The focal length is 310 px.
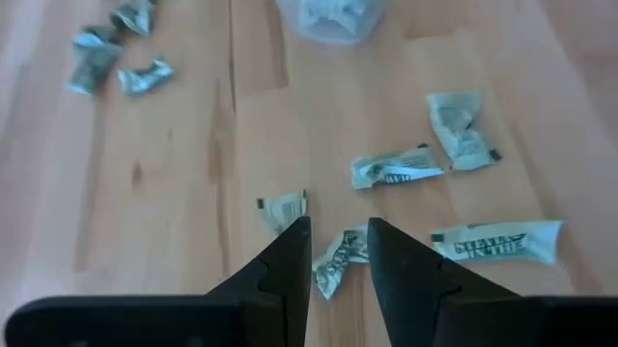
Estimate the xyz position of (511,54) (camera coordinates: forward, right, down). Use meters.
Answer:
(0.223, 0.143, -0.088)

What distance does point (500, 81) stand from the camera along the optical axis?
0.22 m

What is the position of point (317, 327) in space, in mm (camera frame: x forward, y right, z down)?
(182, 3, 88)

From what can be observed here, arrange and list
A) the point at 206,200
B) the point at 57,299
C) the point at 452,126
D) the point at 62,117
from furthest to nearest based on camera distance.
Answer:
the point at 62,117 → the point at 206,200 → the point at 452,126 → the point at 57,299

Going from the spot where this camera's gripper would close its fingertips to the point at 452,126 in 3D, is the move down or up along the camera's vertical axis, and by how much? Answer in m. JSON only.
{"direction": "up", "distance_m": 0.049}

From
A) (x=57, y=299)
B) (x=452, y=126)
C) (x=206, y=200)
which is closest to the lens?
(x=57, y=299)

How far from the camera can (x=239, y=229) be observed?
0.21m

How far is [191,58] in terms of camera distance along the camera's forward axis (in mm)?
284

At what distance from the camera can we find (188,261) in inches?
8.37

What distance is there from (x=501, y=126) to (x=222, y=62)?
0.23 m

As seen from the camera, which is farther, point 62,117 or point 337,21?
point 62,117

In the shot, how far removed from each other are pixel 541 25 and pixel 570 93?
0.198 ft

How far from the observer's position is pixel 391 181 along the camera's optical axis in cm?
19.4

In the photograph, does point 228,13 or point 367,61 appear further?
point 228,13

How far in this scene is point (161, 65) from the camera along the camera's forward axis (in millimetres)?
265

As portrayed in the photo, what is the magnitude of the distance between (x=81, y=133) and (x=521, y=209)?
34.8 centimetres

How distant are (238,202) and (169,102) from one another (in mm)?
120

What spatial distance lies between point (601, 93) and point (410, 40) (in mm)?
128

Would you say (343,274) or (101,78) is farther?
(101,78)

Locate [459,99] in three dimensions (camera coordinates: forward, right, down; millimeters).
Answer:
(197, 93, -49)

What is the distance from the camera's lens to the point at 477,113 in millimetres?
211

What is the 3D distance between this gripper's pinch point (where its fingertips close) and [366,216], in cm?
9.3

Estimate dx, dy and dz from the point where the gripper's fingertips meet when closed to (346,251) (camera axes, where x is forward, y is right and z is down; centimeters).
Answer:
(7.2, 1.0, 2.4)

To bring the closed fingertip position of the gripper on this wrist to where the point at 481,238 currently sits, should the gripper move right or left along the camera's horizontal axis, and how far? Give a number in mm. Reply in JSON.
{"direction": "right", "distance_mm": 79}

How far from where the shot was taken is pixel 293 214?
206 mm

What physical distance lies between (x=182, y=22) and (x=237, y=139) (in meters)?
0.15

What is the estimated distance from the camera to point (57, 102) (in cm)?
29.8
